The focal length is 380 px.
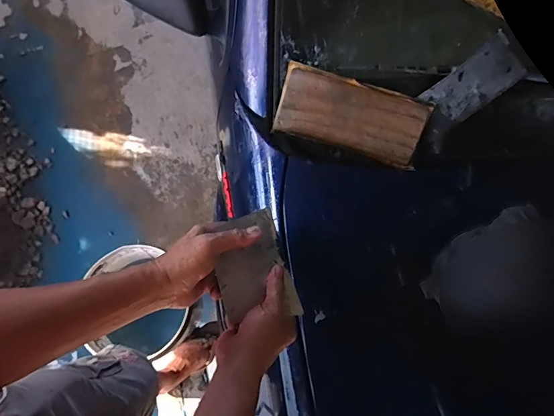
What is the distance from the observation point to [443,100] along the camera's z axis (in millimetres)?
601

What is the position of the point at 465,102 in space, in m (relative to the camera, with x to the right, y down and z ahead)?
(0.293, -0.163, 0.596)

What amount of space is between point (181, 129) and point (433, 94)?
174.2 cm

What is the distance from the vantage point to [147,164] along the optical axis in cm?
209.8

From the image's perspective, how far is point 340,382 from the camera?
22.47 inches

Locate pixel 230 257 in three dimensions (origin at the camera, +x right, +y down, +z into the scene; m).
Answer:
(-0.057, 0.062, 0.474)

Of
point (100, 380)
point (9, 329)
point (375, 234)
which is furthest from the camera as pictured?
point (100, 380)

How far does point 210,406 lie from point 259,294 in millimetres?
135

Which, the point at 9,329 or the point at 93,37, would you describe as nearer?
the point at 9,329

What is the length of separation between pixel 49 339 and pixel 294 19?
53.3 cm

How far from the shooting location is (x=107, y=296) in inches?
15.33

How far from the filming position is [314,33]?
60.0 centimetres

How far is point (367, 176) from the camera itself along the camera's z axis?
23.18 inches

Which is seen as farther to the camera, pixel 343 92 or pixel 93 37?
pixel 93 37

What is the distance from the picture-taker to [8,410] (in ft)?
1.580

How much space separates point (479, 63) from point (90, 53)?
232.9 centimetres

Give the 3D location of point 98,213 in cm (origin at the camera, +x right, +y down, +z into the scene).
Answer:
(-93.9, 3.0, 202.7)

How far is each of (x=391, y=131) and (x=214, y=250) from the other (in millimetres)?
356

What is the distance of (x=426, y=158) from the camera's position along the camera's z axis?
640 mm

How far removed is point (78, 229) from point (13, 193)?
392 mm

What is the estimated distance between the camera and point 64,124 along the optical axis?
7.049 feet

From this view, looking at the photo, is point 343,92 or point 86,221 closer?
point 343,92

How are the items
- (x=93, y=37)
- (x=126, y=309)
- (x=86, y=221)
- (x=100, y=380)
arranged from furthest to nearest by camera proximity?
(x=93, y=37)
(x=86, y=221)
(x=100, y=380)
(x=126, y=309)
